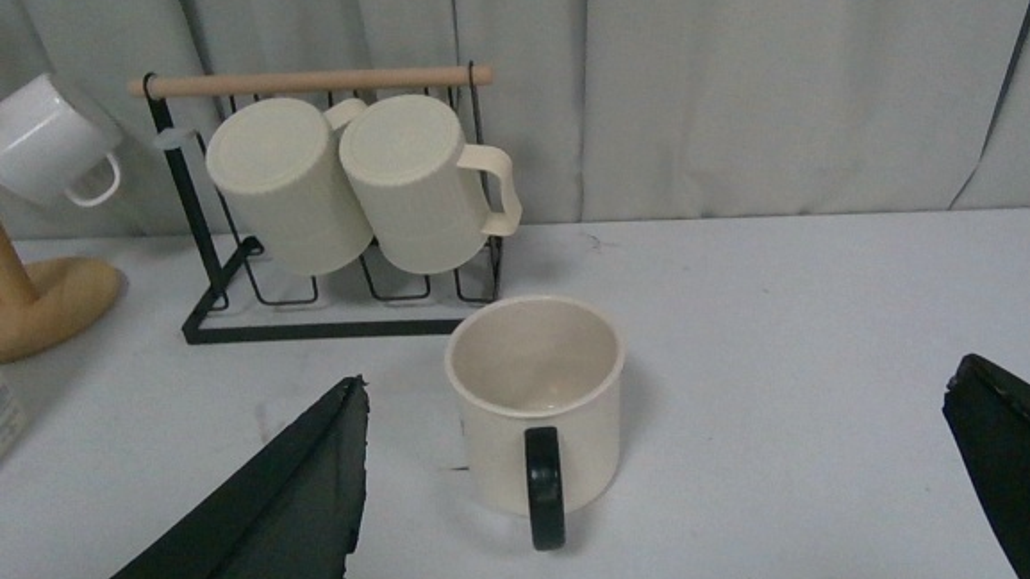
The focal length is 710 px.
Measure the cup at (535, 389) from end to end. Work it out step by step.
Physical size ≈ 13.4 cm
Edges: (535, 297), (535, 547)
Size in the image = 547 - 297 = 250 px
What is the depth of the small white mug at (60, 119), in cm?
50.3
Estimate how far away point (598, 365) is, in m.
0.408
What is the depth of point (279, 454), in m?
0.081
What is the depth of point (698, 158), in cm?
60.5
